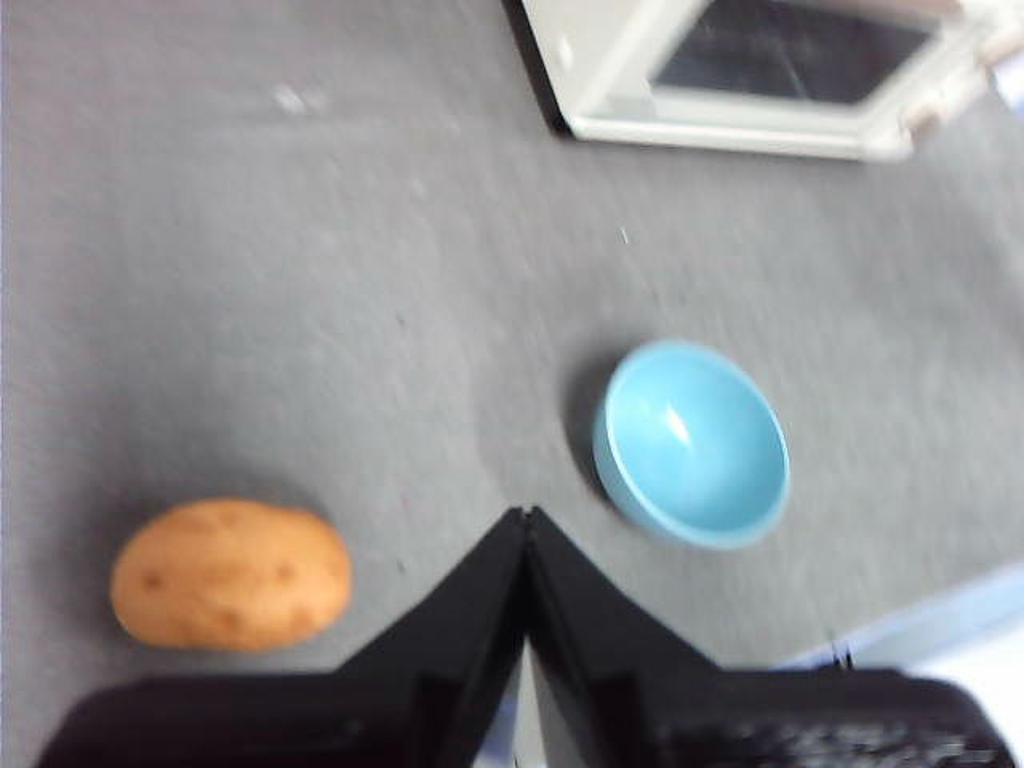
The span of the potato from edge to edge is 6.1 centimetres.
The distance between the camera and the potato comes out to 28.6 centimetres.
